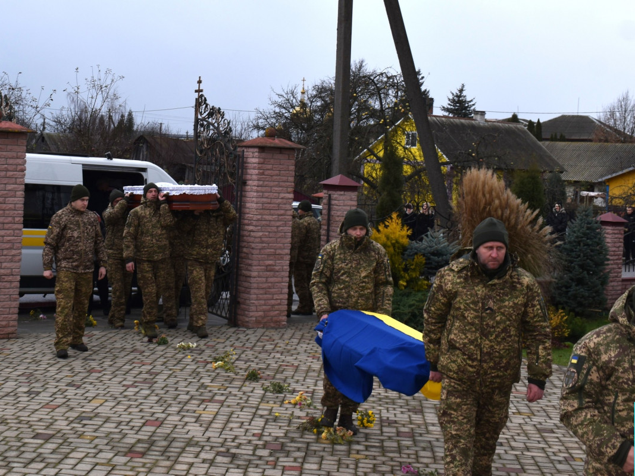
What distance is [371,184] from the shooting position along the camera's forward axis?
26004 mm

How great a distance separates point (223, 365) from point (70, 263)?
6.54 ft

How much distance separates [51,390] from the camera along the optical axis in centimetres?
736

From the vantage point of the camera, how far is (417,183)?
88.0 ft

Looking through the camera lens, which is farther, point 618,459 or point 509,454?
point 509,454

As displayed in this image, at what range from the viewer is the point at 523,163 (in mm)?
31979

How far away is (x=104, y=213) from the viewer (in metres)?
11.1

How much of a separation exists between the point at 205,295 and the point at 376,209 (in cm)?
1057

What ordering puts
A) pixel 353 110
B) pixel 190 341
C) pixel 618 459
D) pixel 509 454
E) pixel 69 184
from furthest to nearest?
1. pixel 353 110
2. pixel 69 184
3. pixel 190 341
4. pixel 509 454
5. pixel 618 459

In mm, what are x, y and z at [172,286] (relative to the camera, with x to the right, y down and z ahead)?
(-1972, 661, 10824)

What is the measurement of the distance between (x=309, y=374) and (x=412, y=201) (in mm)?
16301

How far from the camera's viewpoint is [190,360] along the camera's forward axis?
8.98 m

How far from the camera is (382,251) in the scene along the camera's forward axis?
6486 mm

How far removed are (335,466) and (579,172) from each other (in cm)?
5641

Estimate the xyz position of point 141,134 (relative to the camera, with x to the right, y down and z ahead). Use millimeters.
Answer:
(-9851, -5774, 44368)

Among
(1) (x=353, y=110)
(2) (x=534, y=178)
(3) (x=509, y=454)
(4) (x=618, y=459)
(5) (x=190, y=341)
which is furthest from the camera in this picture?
(1) (x=353, y=110)

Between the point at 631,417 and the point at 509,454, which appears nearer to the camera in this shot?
the point at 631,417

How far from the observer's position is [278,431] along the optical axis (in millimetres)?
6403

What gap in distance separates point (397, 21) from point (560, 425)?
9.54 meters

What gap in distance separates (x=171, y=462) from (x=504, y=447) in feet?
8.60

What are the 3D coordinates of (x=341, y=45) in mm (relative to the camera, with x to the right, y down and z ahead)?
(437, -3450, 14255)

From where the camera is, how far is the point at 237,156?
11481 millimetres

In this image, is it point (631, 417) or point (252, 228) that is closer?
point (631, 417)
